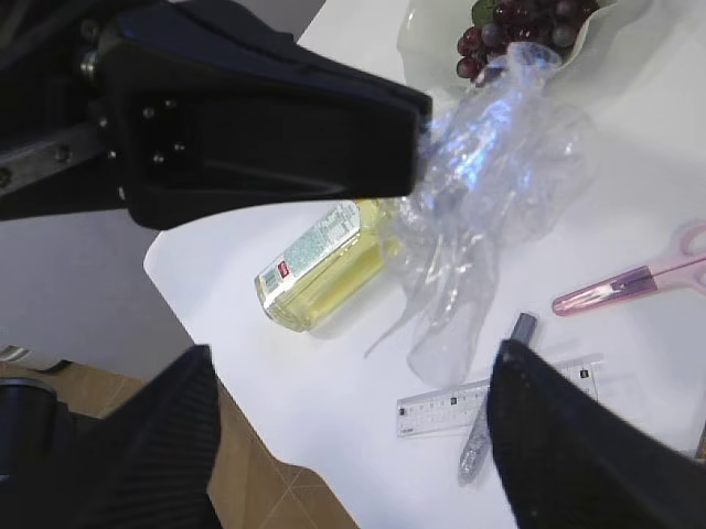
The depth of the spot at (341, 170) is 6 in.
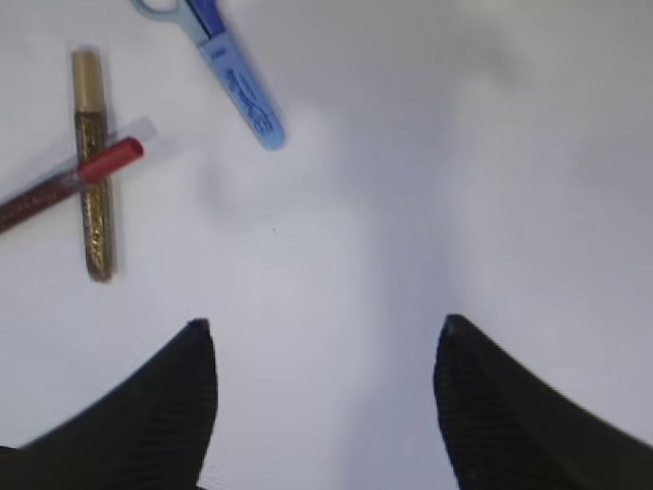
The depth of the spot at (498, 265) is 12 in.
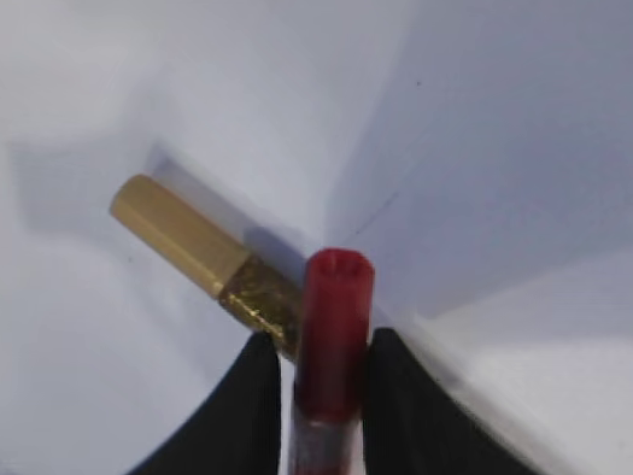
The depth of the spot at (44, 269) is 6 in.
